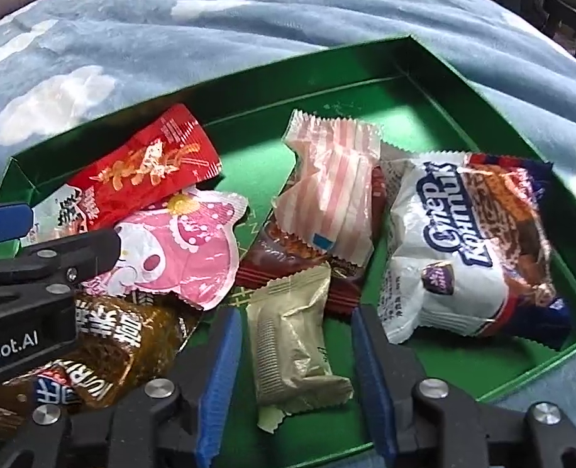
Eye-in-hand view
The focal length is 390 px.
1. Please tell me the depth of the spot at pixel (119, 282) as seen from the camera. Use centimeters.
About 16.8 centimeters from the camera.
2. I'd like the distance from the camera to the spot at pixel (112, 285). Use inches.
Approximately 6.6 inches.
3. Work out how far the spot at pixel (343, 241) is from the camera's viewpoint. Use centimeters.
The depth is 15.7 centimeters.
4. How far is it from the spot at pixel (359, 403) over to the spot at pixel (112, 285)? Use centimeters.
Just about 12.0 centimeters.
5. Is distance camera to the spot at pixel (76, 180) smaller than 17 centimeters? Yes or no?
No
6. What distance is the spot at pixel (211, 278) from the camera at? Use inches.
Somewhere near 6.7 inches.
